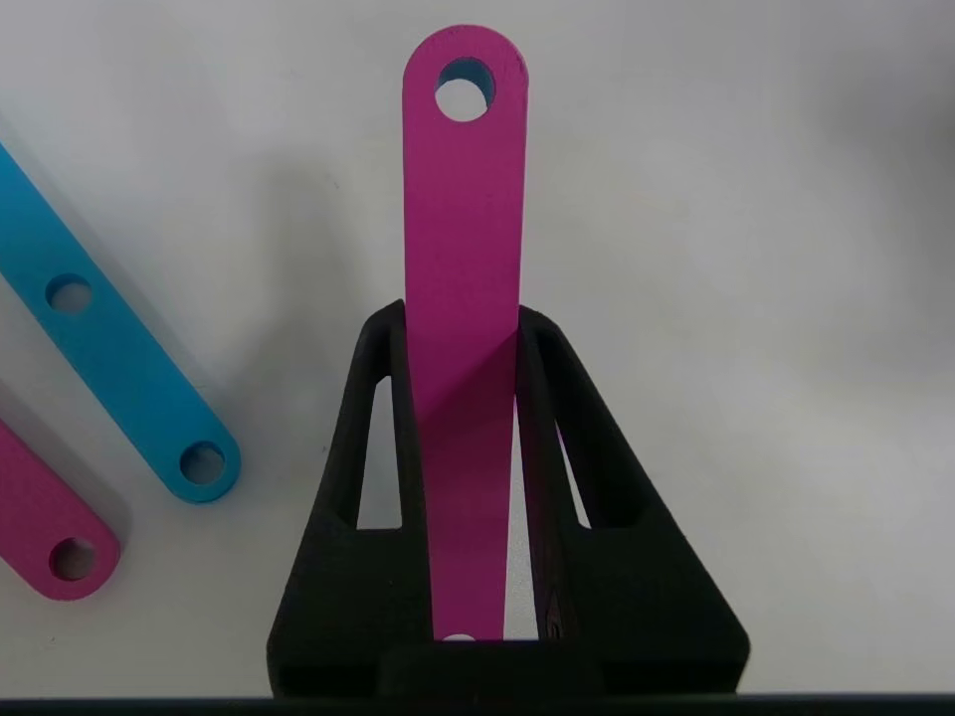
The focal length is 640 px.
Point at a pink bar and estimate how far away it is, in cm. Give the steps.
Position in the image: (464, 229)
Edge pixels: (406, 330), (517, 333)
Apparent size = √((517 − 406)² + (333 − 330)²) = 111 px
True size ≈ 2.0 cm
Distance = focal length × true size ÷ apparent size = 640 × 2.0 ÷ 111 = 11.5 cm
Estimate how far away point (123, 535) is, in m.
0.147
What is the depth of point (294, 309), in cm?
17.2
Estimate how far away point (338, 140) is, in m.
0.190
